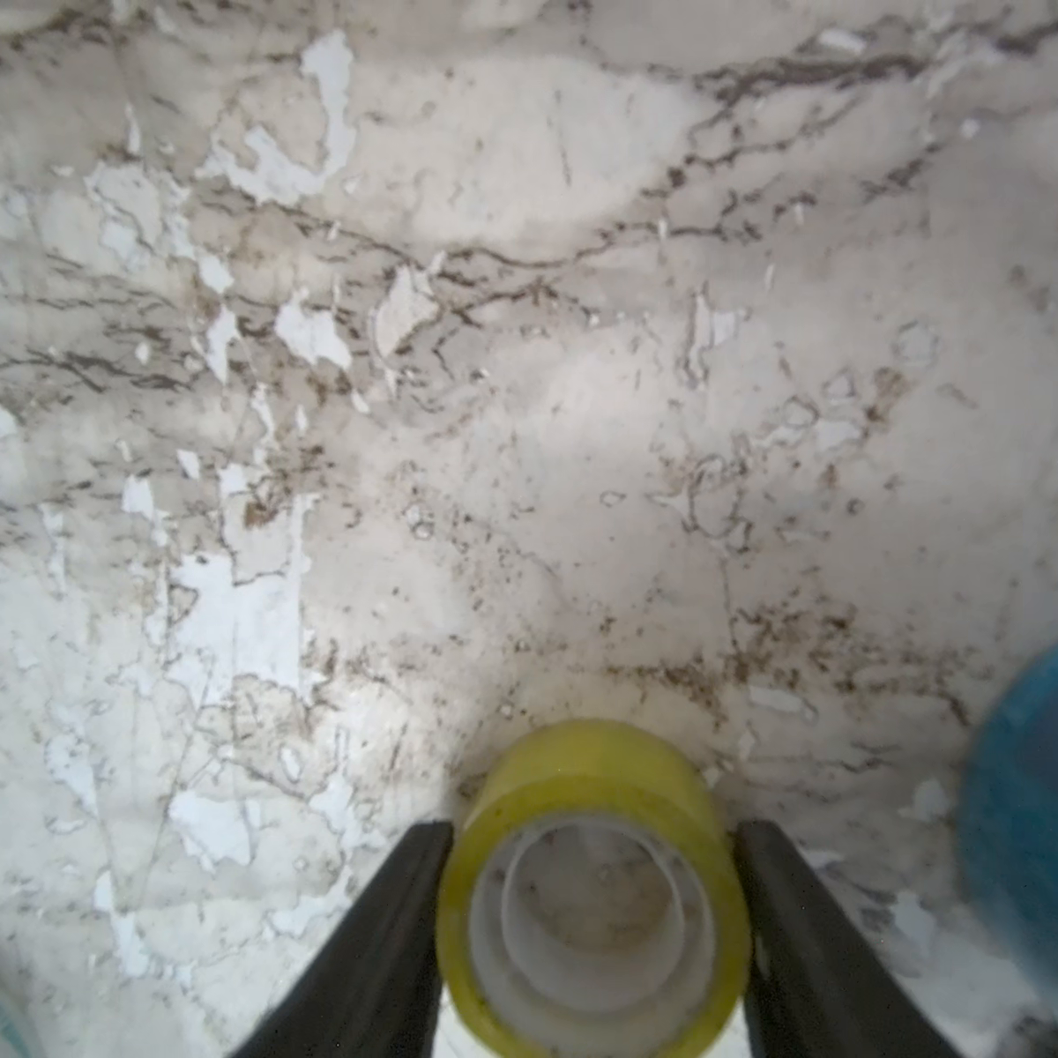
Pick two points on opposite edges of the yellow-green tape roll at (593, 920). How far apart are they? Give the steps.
True span ≈ 4.1 cm
Edges: (440, 889), (741, 889)
Span in pixels = 741 − 440 = 301 px
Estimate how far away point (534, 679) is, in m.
0.10
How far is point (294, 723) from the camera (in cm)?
10.1
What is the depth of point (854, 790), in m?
0.10
